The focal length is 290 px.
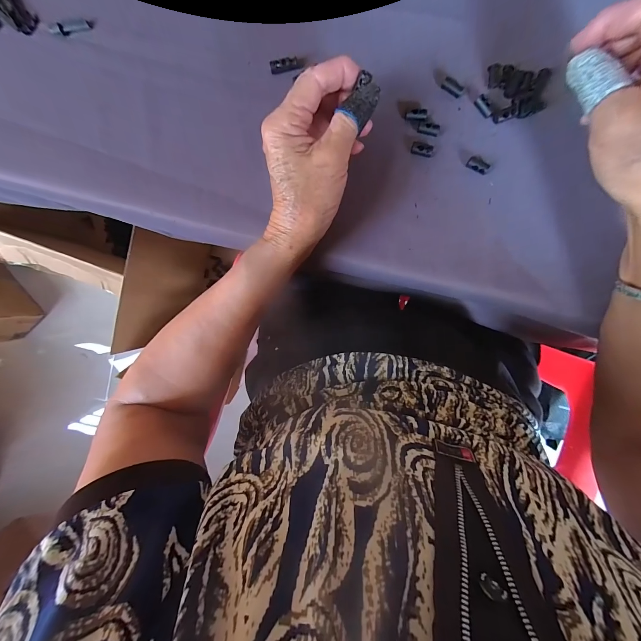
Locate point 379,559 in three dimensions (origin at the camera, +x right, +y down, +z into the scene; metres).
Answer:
(0.027, 0.109, 0.135)

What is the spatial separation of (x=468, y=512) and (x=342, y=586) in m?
0.078

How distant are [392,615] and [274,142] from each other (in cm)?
26.4

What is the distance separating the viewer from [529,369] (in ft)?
1.238

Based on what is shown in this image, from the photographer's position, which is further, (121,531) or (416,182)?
(416,182)

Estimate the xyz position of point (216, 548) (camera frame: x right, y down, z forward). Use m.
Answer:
(-0.052, 0.116, 0.149)

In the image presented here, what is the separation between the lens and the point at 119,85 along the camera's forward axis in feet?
0.890

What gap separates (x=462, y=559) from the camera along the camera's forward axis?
0.139 meters

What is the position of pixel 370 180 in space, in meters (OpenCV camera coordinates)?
(0.046, -0.128, 0.269)

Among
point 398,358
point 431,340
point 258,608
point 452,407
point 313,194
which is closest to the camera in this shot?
point 258,608

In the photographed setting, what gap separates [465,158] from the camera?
10.40 inches

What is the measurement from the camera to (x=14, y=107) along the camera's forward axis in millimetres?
279

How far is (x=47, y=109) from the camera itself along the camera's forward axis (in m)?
0.277

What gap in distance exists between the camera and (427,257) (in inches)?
10.88

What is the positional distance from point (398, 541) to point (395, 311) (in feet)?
1.052

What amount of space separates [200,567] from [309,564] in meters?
0.051

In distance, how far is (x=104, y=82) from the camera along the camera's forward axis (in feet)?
0.889

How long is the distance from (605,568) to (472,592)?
3.18 inches

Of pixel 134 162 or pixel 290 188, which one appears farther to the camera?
pixel 134 162

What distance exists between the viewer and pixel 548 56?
248 millimetres

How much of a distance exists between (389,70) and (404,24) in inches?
1.44

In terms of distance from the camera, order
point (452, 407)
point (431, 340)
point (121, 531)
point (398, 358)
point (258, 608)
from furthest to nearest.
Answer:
point (431, 340)
point (398, 358)
point (452, 407)
point (121, 531)
point (258, 608)

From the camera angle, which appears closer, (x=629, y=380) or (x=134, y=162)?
(x=629, y=380)
